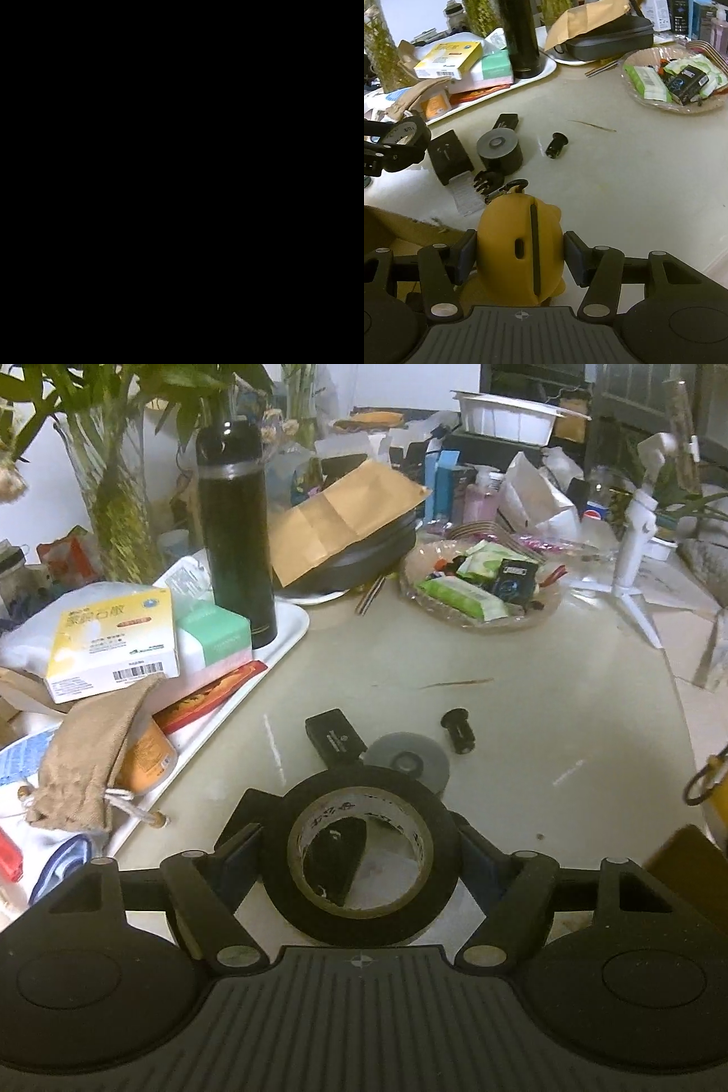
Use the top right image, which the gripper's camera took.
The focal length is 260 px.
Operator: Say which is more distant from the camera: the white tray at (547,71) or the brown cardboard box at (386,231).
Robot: white tray
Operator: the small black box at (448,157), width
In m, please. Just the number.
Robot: 0.052
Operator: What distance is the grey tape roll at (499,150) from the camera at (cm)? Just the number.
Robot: 33.5
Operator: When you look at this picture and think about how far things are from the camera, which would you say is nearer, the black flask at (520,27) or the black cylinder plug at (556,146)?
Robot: black cylinder plug
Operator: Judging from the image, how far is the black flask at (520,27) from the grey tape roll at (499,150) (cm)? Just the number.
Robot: 27.2
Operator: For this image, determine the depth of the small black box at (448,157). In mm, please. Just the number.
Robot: 357
